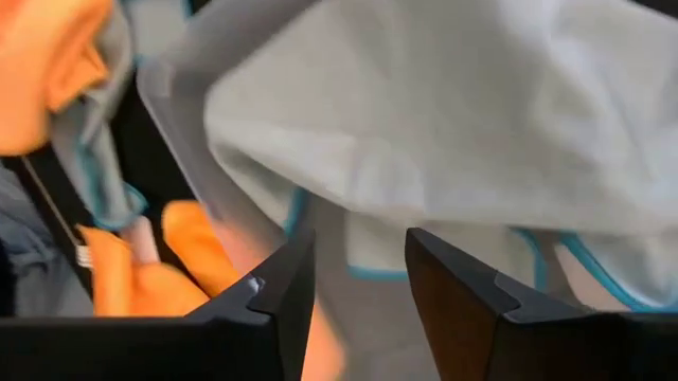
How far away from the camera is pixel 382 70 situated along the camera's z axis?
7.29 inches

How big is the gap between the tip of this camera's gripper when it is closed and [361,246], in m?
0.118

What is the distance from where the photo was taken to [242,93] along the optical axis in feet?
0.679

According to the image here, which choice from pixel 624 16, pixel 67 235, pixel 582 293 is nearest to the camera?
pixel 624 16

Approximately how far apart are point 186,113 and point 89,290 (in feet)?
0.765

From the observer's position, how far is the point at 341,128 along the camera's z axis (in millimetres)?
197

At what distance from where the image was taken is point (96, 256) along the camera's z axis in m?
0.300

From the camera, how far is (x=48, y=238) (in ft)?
1.956

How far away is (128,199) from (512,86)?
297mm

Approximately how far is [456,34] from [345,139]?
0.250 feet

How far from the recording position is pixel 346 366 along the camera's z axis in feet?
0.811

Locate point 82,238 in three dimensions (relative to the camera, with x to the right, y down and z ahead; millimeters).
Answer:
(-240, 46, 321)

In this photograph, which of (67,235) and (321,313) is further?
(67,235)

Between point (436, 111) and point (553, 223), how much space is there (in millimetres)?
78

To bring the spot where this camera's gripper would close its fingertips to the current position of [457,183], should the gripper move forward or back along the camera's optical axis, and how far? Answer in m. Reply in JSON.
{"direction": "forward", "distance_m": 0.069}

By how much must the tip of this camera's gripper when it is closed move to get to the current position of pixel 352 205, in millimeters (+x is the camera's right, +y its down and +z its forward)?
(-3, -9, 90)

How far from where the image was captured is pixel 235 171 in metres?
0.222

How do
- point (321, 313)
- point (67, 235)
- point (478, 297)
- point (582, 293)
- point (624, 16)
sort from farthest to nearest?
point (67, 235) > point (321, 313) > point (582, 293) > point (624, 16) > point (478, 297)

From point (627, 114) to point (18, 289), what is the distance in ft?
2.653

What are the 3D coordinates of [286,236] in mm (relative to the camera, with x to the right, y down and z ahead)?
(-36, 33, 244)

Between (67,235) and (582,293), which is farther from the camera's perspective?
(67,235)

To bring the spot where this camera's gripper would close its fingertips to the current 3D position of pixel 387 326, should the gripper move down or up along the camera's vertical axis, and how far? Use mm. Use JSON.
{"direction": "down", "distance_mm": 79}

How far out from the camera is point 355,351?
0.818 ft

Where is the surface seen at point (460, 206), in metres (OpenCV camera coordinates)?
(0.063, 0.009, 0.179)

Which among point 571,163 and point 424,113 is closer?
point 571,163

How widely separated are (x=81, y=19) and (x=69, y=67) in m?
0.035

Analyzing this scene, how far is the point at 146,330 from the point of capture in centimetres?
3.4
